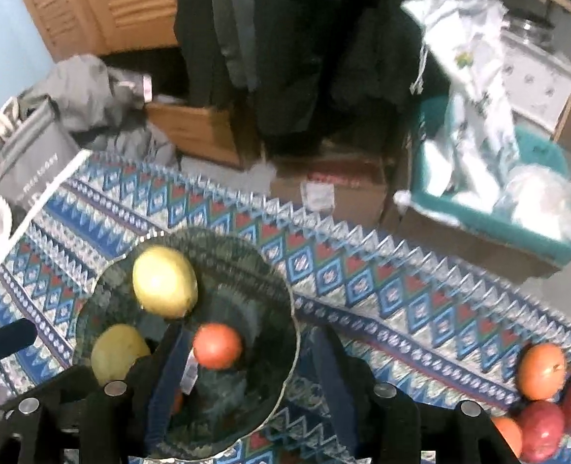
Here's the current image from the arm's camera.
Next: depth of the spot at pixel x=347, y=178 minus depth of the spot at pixel x=240, y=50. (Unit: meters)
0.245m.
Estimate the camera's range to the spot at pixel x=206, y=443. (Unit: meters)
0.236m.
Please estimate how far the spot at pixel x=104, y=308 lies from the spot at pixel x=46, y=132. (Unit: meters)
0.406m.
Which sits in front relative to the camera, the spot at pixel x=46, y=132 or the spot at pixel x=409, y=341?
The spot at pixel x=409, y=341.
